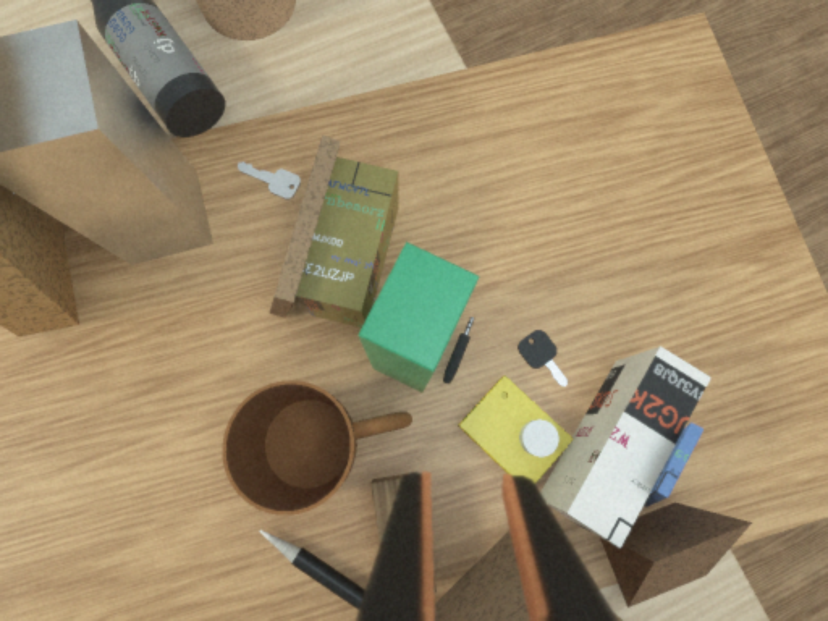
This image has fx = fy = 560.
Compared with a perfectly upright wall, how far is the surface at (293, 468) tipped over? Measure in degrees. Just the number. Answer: 90
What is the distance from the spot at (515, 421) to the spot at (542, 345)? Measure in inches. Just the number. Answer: 2
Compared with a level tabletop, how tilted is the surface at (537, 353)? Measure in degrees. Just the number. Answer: 0
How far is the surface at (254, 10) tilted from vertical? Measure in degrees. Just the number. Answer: 1
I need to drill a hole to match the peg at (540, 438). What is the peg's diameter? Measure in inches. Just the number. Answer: 1
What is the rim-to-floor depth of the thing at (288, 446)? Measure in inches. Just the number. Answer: 3
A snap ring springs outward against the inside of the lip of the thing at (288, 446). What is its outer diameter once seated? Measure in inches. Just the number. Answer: 3
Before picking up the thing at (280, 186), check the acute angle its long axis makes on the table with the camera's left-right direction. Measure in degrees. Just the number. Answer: 24
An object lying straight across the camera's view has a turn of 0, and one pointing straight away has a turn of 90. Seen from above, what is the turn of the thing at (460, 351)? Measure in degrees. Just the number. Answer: 67
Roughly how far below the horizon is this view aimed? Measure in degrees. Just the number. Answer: 78
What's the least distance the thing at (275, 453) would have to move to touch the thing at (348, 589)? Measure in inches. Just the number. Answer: 1
